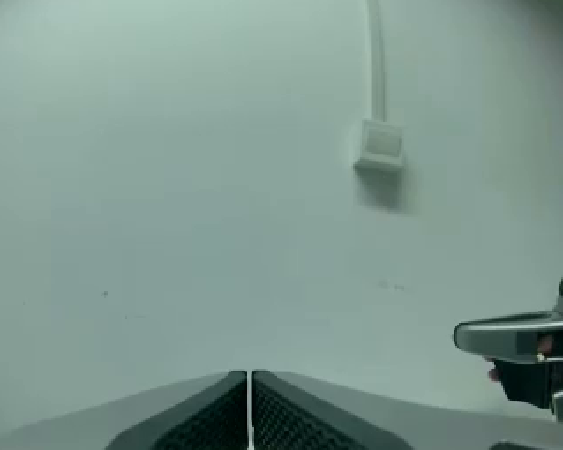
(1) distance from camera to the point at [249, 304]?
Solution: 49.7 centimeters
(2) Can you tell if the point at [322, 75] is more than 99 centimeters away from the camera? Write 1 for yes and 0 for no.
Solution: 0
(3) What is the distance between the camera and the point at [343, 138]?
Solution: 53.7 centimeters
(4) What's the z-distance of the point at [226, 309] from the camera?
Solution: 49.3 centimeters
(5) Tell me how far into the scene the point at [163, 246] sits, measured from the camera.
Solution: 49.5 centimeters
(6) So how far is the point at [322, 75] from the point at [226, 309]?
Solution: 53.2 centimeters
